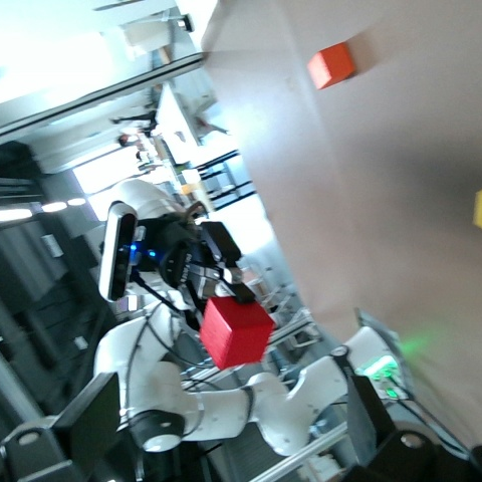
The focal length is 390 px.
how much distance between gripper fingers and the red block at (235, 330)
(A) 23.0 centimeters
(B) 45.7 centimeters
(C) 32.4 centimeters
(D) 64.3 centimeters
(A) 23.0 centimeters
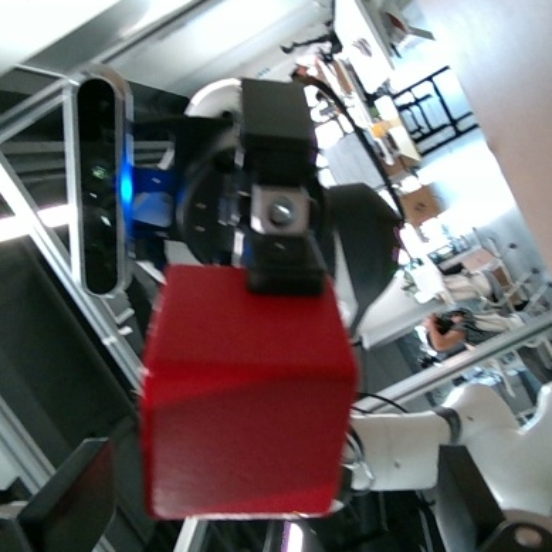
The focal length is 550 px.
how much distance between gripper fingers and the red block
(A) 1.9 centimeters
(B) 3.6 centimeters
(B) 3.6 centimeters
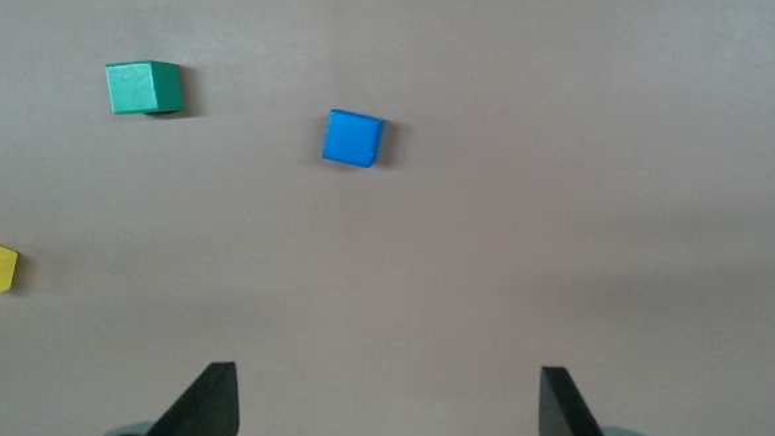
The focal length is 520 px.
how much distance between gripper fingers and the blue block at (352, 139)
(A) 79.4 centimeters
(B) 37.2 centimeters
(B) 37.2 centimeters
